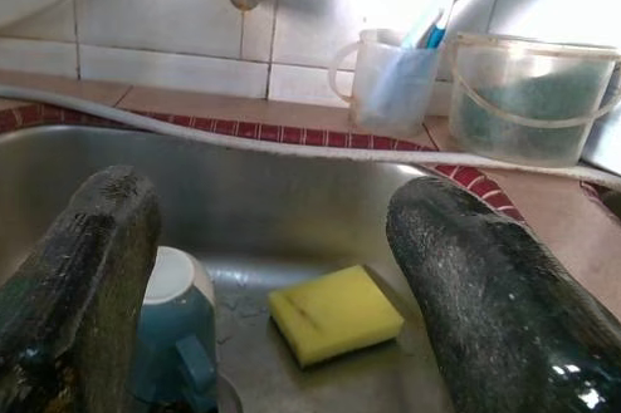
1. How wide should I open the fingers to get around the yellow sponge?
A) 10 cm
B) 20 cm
A
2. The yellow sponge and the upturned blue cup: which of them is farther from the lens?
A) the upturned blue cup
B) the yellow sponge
B
